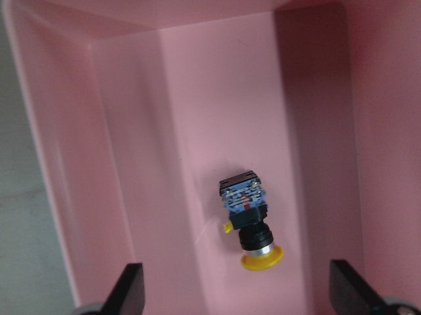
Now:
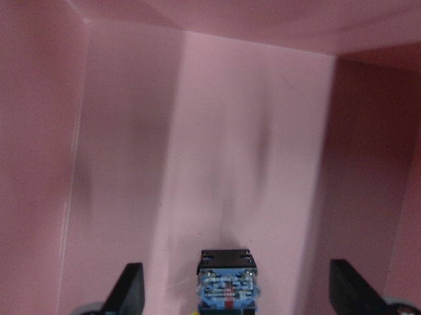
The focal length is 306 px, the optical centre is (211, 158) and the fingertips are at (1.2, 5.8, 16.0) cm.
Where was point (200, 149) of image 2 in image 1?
[195, 111]
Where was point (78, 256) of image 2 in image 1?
[136, 213]
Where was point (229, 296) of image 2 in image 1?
[245, 201]
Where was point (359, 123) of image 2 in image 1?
[304, 55]
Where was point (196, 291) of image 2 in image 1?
[223, 205]
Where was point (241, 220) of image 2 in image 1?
[239, 151]
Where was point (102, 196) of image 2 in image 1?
[140, 166]
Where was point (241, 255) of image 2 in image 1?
[246, 174]
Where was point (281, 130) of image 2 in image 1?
[249, 79]
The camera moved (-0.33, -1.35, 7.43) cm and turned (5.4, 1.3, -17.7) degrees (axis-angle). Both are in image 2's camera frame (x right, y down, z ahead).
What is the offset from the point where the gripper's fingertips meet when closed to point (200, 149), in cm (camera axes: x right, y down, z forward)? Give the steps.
Match in image 1: (195, 111)
Lens distortion: small
With the camera's turn undone = (195, 111) rotated by (-5.4, -1.3, 17.7) degrees = (199, 136)
Parallax in y = 136 − 149 = -13 px
Pixels from centre = 136 − 158 = -22 px
Depth = (focal length × move down − pixels from centre × move ahead) / parallax = (306 × (-1.35) − (-22) × 7.43) / (-13) = (-413.1 − (-163.46)) / (-13) = -249.64 / (-13) = 19.2 cm
Right of the camera = (x − centre x) × depth / focal length = (200 − 211) × 19.2 / 306 = -0.7 cm
Down from the camera = (y − centre y) × depth / focal length = (149 − 158) × 19.2 / 306 = -0.6 cm
From the fingertips = (right, down, depth) − fingertips = (-0.7, -0.6, 19.2) − (1.2, 5.8, 16.0) = (-1.9, -6.4, 3.2) cm
Between the fingers? no
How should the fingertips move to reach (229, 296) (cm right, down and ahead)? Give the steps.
Match in image 1: (245, 201)
Lens distortion: small
With the camera's turn undone = (245, 201) rotated by (-5.4, -1.3, 17.7) degrees = (219, 238)
Parallax in y = 238 − 296 = -58 px
Pixels from centre = 238 − 158 = 80 px
Depth = (focal length × move down − pixels from centre × move ahead) / parallax = (306 × (-1.35) − 80 × 7.43) / (-58) = (-413.1 − 594.4) / (-58) = -1007.5 / (-58) = 17.4 cm
Right of the camera = (x − centre x) × depth / focal length = (229 − 211) × 17.4 / 306 = 1.0 cm
Down from the camera = (y − centre y) × depth / focal length = (296 − 158) × 17.4 / 306 = 7.8 cm
From the fingertips = (right, down, depth) − fingertips = (1.0, 7.8, 17.4) − (1.2, 5.8, 16.0) = (-0.2, 2.0, 1.4) cm
Between the fingers? no
